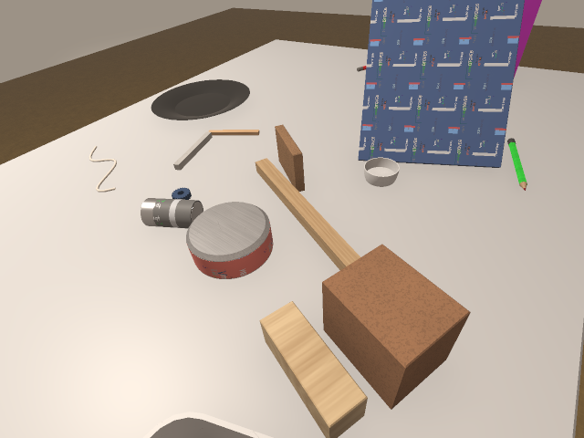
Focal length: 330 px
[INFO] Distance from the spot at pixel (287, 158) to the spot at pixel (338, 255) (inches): 6 inches
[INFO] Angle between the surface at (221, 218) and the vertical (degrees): 90 degrees
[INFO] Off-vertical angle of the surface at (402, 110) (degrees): 36 degrees
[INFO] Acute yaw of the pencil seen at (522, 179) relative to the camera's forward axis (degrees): 22 degrees
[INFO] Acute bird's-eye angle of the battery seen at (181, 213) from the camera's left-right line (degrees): 9 degrees
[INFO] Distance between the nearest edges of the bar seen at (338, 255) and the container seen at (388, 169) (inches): 4 inches
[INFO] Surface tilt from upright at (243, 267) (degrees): 0 degrees
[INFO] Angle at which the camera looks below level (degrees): 42 degrees
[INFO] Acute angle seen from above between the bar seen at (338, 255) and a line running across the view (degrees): 62 degrees
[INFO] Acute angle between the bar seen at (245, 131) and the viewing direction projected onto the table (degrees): 78 degrees
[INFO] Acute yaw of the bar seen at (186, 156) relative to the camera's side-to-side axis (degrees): 72 degrees
